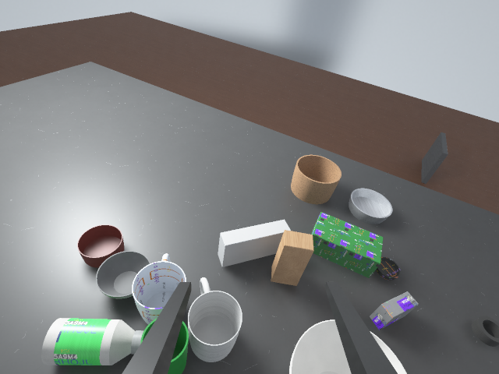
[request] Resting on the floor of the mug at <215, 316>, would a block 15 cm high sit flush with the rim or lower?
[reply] Nope.
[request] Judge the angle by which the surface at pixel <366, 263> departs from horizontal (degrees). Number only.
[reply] 90
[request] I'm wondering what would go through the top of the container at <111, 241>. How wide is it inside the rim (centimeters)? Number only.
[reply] 7
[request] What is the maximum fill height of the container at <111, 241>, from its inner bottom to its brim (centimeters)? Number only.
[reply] 3
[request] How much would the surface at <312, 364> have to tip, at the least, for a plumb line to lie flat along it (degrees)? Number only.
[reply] 47
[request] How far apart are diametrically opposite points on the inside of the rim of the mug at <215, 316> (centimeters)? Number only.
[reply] 7
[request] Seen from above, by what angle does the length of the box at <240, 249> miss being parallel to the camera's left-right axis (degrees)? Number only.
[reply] 21
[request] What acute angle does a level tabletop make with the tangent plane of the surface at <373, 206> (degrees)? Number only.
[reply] 2
